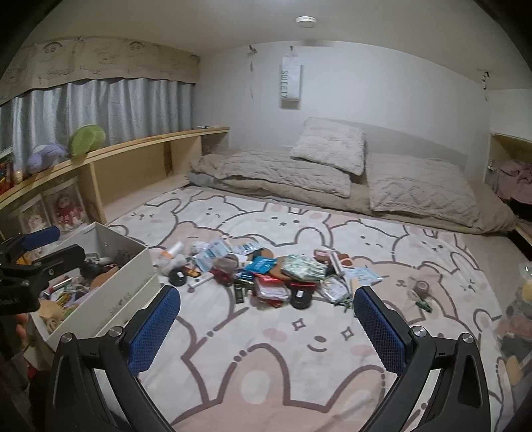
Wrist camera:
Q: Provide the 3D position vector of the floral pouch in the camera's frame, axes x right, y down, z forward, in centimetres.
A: (8.3, 8.9, 46.1)
